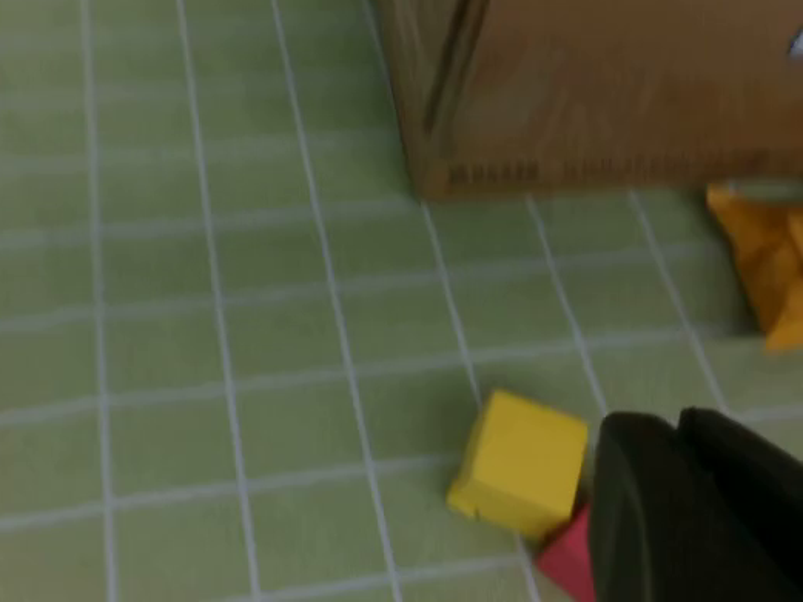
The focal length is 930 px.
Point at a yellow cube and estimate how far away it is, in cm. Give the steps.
Position in the image: (517, 479)
Endpoints: (501, 525), (546, 407)
Apparent size = sqrt((546 - 501)^2 + (525 - 407)^2) = 126 px
Actual size ≈ 4.7 cm
Distance = focal length * actual size / apparent size = 930 * 4.7 / 126 = 34.7 cm
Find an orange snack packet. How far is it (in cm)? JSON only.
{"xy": [763, 231], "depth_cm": 40.8}
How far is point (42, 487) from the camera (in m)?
0.346
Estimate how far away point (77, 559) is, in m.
0.333
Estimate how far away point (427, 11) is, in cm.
37.9
